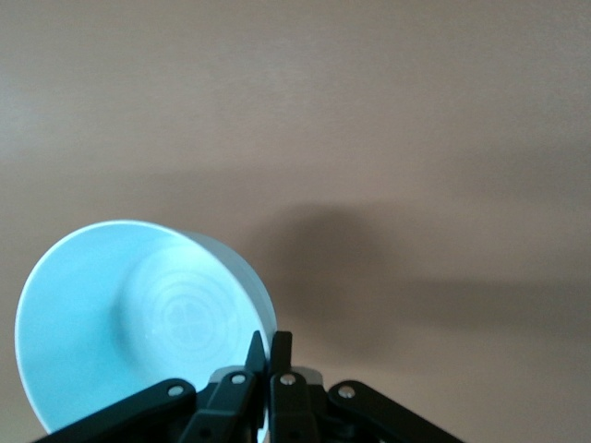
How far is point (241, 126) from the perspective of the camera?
239mm

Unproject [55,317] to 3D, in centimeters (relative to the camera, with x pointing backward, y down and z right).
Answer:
(-17.2, 4.6, -11.7)

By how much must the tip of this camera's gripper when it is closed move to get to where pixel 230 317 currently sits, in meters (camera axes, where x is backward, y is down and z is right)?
(-0.028, -0.009, -0.025)

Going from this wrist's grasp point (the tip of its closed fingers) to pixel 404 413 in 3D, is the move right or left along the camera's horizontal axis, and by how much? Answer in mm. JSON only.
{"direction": "right", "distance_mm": 41}

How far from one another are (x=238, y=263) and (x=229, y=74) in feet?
0.451

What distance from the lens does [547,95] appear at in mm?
182

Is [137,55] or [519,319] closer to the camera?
[519,319]

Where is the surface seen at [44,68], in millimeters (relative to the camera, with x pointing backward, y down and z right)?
(-278, -121, -198)

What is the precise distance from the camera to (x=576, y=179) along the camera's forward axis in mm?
188

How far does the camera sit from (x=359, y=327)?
0.821ft

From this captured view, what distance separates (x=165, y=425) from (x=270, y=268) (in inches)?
6.35

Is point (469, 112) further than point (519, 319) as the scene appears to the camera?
No

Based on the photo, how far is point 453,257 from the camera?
21.9 cm

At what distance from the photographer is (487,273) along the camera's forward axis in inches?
8.47

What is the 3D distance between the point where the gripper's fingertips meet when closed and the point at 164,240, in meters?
0.082

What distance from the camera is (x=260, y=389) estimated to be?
0.124m

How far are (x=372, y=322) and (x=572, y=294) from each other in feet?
0.388

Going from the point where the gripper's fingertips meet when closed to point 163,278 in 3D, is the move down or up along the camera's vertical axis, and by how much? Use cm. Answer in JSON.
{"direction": "up", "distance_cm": 3.0}

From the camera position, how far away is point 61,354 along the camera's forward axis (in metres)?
0.173

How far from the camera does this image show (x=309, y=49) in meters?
0.212

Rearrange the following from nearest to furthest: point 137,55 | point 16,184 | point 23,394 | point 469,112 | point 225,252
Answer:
1. point 225,252
2. point 469,112
3. point 137,55
4. point 16,184
5. point 23,394

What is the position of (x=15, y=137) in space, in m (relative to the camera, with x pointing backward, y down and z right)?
(-0.307, -0.075, -0.246)

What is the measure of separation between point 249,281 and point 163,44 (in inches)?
7.26

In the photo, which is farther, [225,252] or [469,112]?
[469,112]

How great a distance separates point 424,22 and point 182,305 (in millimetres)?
202

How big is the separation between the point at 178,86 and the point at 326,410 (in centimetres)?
22.4

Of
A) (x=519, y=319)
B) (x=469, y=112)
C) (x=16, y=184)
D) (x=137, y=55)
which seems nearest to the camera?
(x=469, y=112)
